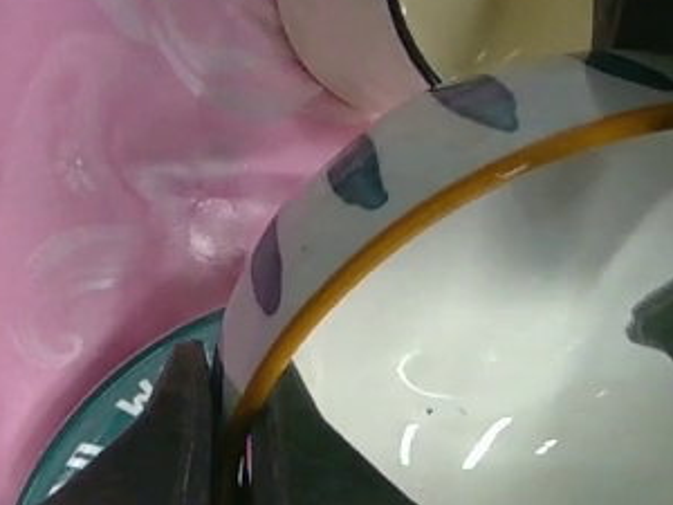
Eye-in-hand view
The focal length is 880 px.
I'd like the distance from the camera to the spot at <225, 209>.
About 26.3 cm
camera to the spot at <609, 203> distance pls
About 14.8 cm
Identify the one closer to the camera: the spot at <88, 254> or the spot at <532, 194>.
The spot at <532, 194>
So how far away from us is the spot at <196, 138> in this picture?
About 25.3 cm
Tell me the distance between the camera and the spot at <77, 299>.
About 24.8 cm
